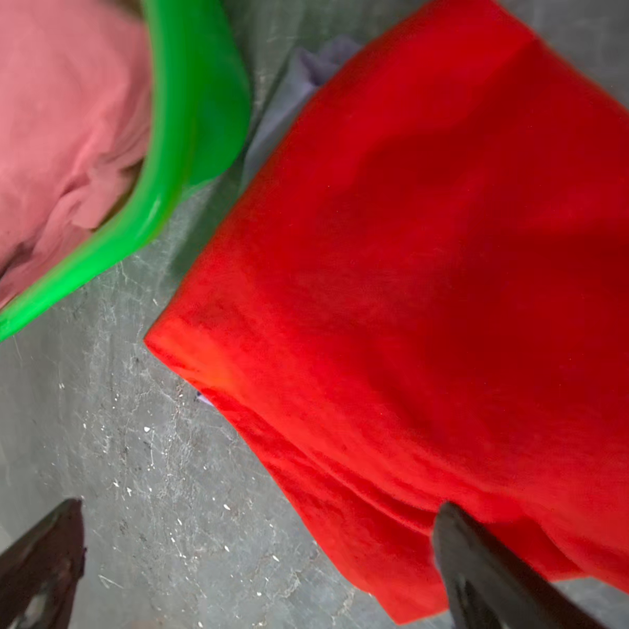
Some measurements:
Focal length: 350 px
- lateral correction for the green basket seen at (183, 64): left
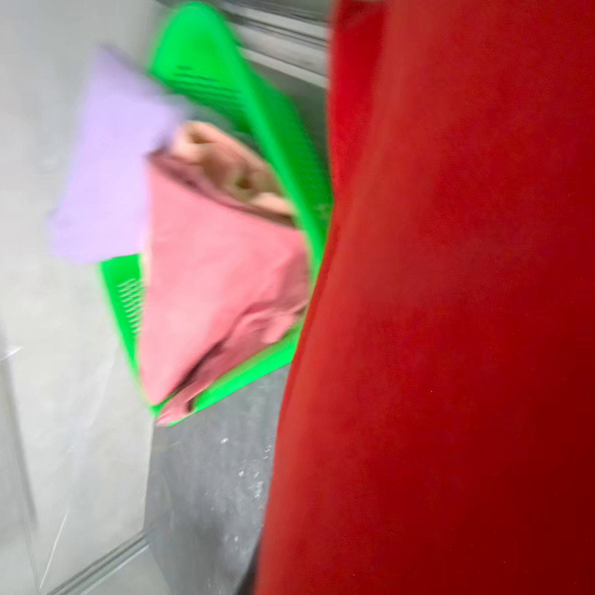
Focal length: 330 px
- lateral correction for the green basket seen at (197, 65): left
